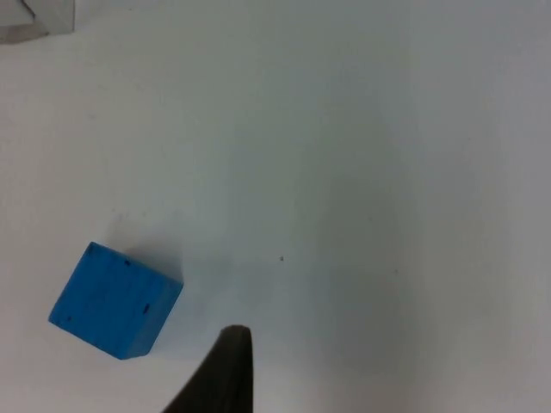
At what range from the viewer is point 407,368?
321mm

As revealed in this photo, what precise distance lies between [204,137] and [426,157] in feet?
0.494

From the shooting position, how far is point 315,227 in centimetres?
34.4

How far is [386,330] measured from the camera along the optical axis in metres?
0.327

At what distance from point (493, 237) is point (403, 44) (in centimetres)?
14.6

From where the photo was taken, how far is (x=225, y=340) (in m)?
0.109

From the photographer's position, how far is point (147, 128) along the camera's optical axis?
1.205ft

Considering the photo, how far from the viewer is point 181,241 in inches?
13.72

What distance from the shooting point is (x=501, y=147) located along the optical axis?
34.6 cm

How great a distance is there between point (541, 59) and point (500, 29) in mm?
34

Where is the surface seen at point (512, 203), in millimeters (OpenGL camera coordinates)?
(152, 12, -338)

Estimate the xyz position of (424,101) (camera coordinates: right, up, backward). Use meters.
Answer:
(0.101, 0.082, -0.357)

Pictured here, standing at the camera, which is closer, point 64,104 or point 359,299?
point 359,299

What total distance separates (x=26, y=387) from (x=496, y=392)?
29.0cm

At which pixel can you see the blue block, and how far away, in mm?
(114,301), 293 mm

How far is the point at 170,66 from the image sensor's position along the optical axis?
1.233 ft

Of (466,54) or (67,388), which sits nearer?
(67,388)

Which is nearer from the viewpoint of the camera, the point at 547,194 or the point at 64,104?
the point at 547,194
